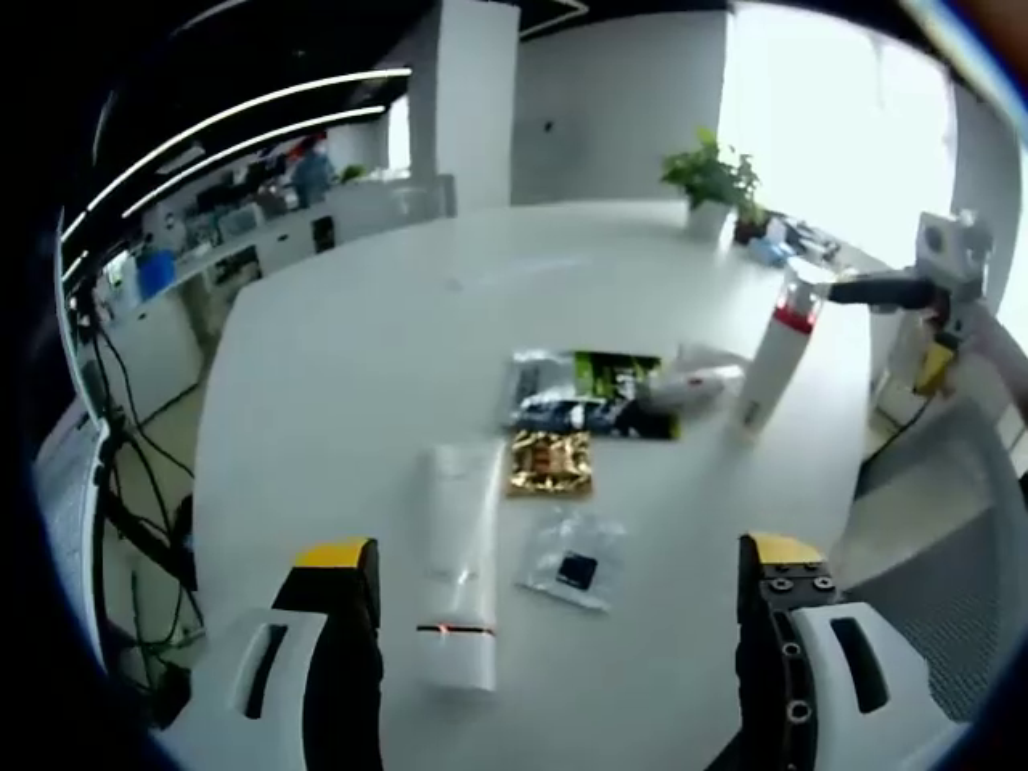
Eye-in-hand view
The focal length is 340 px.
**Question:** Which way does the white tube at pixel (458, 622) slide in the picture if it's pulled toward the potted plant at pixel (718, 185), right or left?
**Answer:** right

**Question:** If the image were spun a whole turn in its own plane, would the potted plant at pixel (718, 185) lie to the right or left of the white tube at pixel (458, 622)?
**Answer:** right

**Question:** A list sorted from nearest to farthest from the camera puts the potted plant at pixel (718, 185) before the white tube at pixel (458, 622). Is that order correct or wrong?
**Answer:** wrong

